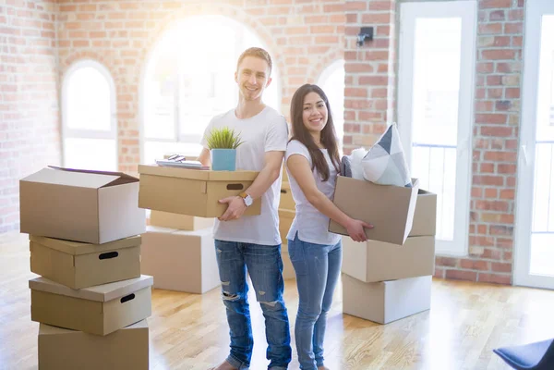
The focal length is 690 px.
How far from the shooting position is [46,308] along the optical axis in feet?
10.4

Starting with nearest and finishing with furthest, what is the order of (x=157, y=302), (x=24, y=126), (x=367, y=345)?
1. (x=367, y=345)
2. (x=157, y=302)
3. (x=24, y=126)

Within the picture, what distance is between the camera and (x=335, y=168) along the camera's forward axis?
9.95ft

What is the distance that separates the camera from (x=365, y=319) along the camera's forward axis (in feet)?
13.5

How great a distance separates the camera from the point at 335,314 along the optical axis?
4.21 metres

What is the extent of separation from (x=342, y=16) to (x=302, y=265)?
10.9ft

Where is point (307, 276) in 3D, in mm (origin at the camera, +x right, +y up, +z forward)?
(131, -385, 2934)

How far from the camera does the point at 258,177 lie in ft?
9.59

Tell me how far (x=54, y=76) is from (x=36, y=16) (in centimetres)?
60

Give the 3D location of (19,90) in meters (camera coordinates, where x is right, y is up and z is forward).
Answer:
(-2.39, 0.88, 6.43)

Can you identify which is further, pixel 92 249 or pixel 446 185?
pixel 446 185

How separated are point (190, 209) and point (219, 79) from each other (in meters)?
3.73

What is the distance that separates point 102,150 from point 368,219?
455cm

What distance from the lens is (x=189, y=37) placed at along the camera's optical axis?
6543 mm

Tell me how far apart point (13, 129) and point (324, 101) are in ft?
14.2

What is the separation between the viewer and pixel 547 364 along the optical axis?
2150mm

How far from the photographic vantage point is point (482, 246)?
488 centimetres

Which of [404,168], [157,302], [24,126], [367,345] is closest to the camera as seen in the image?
[404,168]

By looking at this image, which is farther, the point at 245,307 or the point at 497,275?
the point at 497,275

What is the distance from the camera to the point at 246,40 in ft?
20.7

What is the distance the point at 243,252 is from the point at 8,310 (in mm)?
1916

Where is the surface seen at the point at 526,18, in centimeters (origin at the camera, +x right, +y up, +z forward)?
(166, 110, 459)

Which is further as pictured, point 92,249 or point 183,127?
point 183,127
